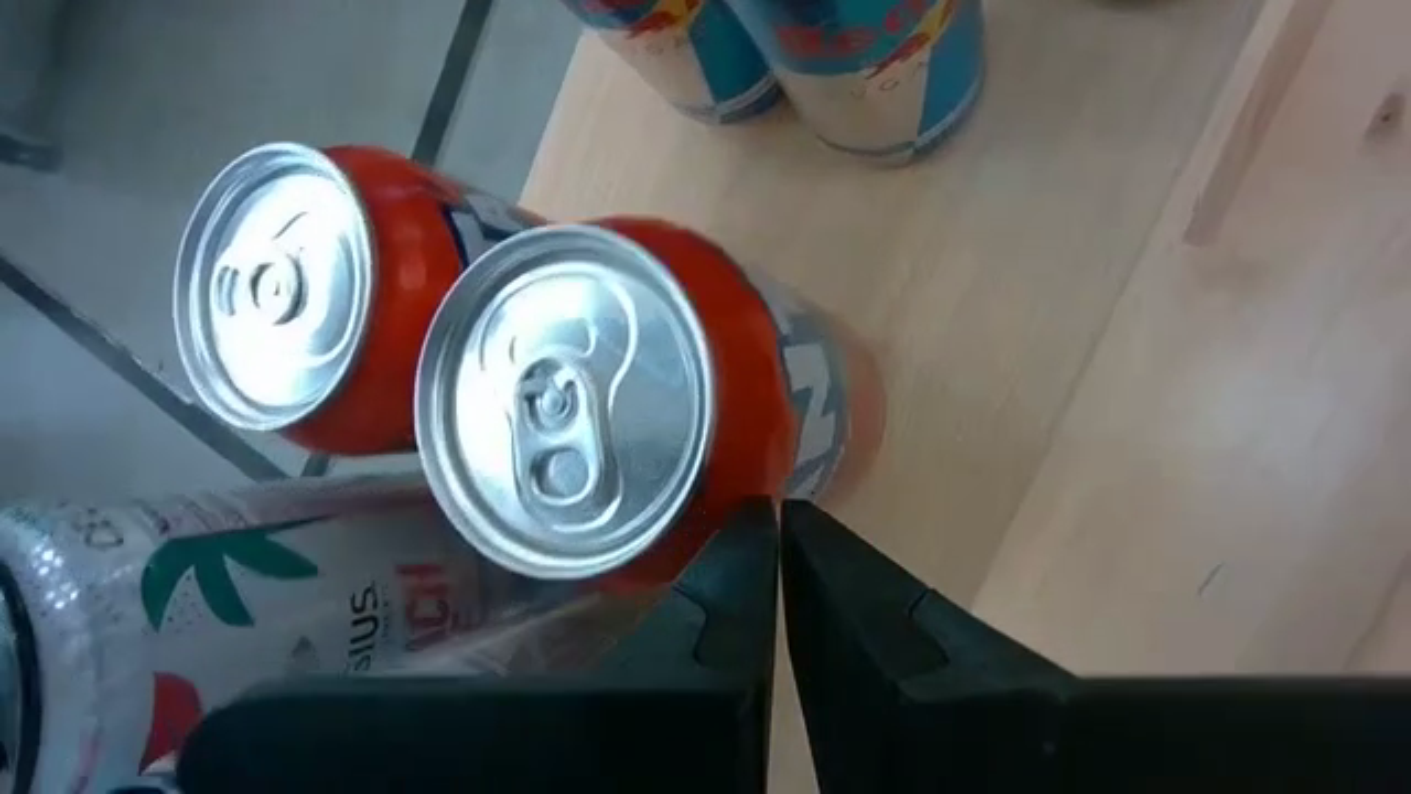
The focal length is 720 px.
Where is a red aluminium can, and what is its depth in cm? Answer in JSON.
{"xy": [336, 239], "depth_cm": 12.8}
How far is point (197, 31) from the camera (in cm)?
184.8
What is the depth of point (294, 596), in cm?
13.9
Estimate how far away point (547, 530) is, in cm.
10.9
